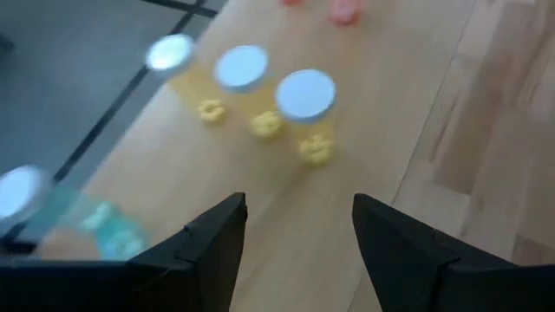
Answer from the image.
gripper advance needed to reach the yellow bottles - 2.5 cm
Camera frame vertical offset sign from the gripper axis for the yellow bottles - up
